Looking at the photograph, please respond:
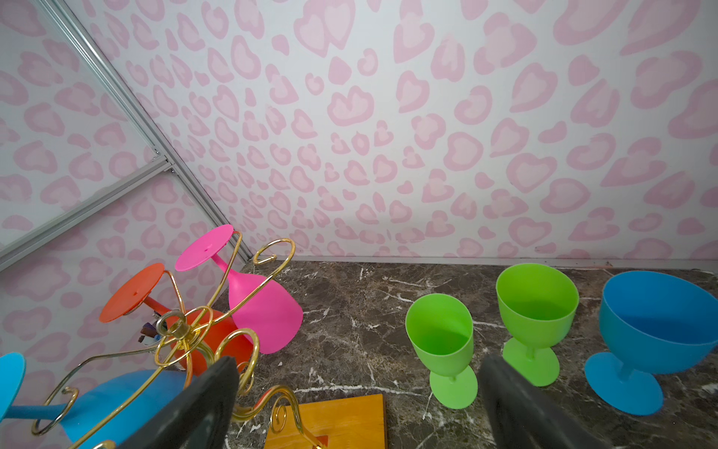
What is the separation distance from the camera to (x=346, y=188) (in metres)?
0.621

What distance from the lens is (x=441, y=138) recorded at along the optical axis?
18.50 inches

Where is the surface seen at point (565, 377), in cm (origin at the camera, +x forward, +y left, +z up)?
(37.1, -30.9, -21.0)

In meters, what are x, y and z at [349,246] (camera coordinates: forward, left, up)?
(0.742, 0.022, -0.056)

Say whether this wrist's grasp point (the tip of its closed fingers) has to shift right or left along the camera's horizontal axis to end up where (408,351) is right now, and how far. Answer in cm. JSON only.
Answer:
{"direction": "right", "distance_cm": 10.0}

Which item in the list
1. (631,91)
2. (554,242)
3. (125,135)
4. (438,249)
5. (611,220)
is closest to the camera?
(631,91)

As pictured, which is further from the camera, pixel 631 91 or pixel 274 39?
pixel 274 39

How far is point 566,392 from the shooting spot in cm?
35.7

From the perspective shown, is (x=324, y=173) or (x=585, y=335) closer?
(x=585, y=335)

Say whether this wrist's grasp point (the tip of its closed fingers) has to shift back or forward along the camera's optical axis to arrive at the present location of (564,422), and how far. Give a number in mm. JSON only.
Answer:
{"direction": "back", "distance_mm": 32}

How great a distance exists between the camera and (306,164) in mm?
619

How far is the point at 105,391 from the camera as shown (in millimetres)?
250

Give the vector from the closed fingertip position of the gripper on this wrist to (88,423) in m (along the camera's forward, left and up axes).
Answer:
(0.132, 0.242, -0.117)

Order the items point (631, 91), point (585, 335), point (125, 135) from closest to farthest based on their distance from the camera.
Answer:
point (631, 91), point (585, 335), point (125, 135)

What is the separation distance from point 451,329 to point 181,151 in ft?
2.744

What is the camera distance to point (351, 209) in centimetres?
65.4

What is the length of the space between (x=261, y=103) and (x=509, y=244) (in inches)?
24.48

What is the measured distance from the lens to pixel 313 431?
41.4 centimetres

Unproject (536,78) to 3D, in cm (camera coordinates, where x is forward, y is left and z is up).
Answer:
(37.1, -26.5, 20.3)

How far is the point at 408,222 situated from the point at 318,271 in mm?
298

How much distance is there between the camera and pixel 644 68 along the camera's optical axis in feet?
1.065

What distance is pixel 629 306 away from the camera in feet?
0.984

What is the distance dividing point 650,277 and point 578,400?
187 mm

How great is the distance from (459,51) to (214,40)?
0.477m

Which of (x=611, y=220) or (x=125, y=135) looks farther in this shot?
(x=125, y=135)

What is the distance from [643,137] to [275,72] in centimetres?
62.4

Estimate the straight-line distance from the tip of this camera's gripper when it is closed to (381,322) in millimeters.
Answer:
475
